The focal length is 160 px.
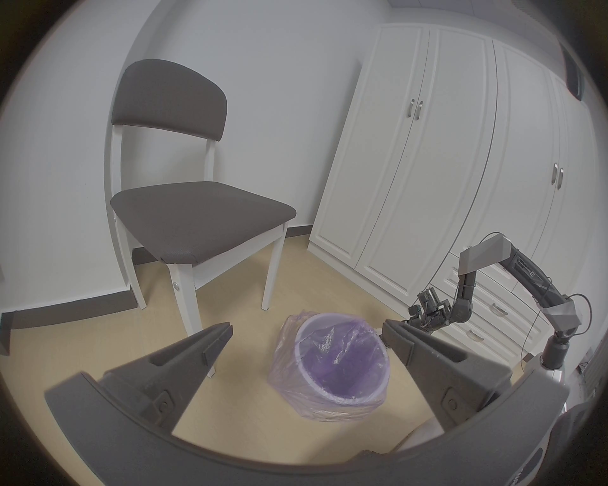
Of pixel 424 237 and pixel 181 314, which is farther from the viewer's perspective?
pixel 424 237

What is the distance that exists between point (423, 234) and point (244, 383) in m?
0.935

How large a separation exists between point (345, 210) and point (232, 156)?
0.696 meters

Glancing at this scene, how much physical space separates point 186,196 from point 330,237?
86.7 centimetres

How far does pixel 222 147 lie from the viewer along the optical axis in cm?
66.0

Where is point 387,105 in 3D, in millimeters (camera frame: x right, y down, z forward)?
(456, -754, 658)

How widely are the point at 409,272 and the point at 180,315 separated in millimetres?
1044

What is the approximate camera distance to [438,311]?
34.2 cm

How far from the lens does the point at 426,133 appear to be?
0.579m

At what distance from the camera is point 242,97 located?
1.904 feet

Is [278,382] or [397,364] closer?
[278,382]

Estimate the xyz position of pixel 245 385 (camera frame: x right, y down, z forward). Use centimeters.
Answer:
(-16.6, 40.7, 36.5)

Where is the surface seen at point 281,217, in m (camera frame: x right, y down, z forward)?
(-0.054, -0.064, 0.387)

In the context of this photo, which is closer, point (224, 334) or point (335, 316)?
point (224, 334)

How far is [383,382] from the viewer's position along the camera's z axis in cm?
24.9

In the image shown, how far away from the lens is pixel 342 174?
0.932 meters

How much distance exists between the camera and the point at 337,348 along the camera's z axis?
0.356 metres

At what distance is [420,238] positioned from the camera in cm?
70.0

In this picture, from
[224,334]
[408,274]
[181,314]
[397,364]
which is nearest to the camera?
[224,334]

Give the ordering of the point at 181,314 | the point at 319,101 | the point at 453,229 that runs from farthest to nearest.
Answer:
the point at 319,101, the point at 453,229, the point at 181,314

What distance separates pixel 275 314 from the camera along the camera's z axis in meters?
0.638

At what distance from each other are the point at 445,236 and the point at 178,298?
0.951 meters

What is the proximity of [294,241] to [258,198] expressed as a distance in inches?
33.97
